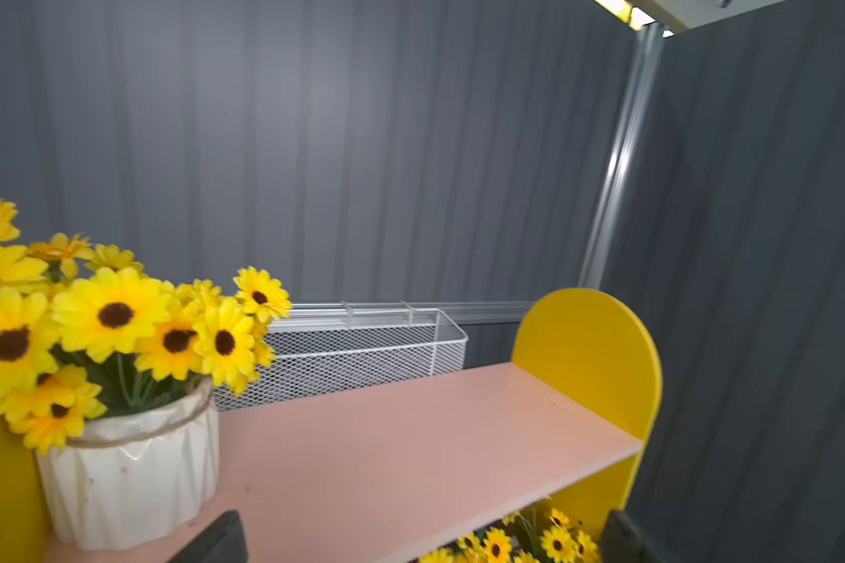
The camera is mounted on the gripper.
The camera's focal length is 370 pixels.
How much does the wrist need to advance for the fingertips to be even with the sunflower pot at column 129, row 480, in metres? 0.078 m.
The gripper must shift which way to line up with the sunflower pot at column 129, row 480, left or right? Left.
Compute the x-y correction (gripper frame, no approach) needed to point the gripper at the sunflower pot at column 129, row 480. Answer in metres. 0.159 m left and 0.074 m down.
